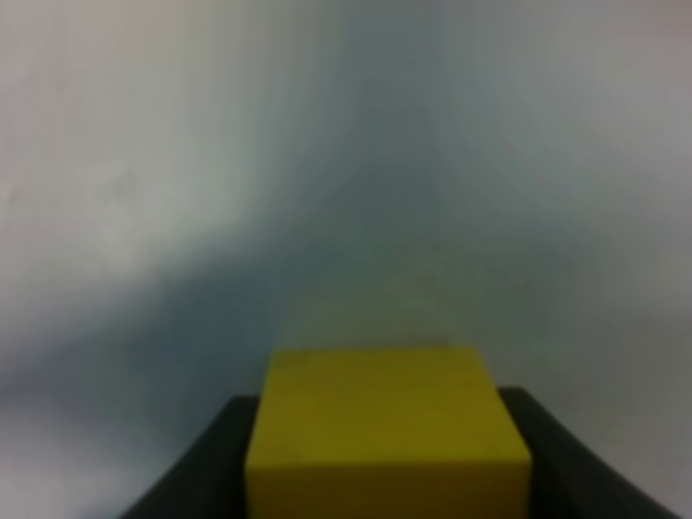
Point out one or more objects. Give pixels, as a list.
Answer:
- yellow cube (384,433)

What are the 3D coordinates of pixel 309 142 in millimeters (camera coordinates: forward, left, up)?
(123, 7, 22)

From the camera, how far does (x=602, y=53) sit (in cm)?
11.8

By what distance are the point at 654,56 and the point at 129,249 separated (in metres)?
0.103

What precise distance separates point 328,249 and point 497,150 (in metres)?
0.037

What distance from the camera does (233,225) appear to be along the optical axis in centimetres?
12.7

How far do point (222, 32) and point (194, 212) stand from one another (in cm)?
3.3

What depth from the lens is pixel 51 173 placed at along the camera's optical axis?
0.124 metres

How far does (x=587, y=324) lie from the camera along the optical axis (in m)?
0.132

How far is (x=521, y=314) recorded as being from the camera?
0.433ft

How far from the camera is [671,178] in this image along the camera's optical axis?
125mm

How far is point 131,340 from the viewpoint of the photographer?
0.433ft

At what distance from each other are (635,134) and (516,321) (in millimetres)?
42

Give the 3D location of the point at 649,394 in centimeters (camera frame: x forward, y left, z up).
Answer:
(13.6, -6.2, -2.7)

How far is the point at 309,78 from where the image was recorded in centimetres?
12.1
